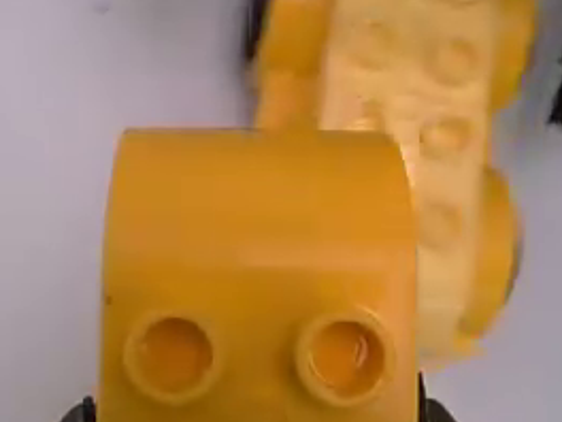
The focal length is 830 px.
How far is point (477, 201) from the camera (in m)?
0.159
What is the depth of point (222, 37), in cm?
19.9
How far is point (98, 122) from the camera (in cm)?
19.1
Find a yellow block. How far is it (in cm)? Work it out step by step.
Pixel: (260, 388)
Edges: (98, 393), (416, 393)
Size in pixels = 416 - 98 = 318 px
Real size ≈ 3.1 cm
Distance from the camera = focal length · real size / size in pixels = 830 · 3.1 / 318 = 8.1 cm
